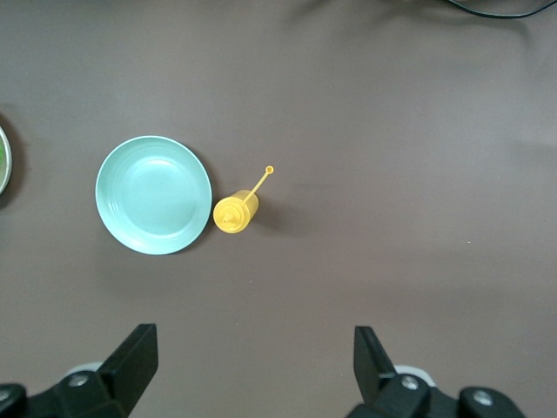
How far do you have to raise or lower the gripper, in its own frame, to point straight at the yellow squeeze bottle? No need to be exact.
Up 3 cm.

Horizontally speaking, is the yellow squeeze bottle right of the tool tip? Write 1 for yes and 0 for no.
0

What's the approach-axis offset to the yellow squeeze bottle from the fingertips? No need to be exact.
Around 27 cm.

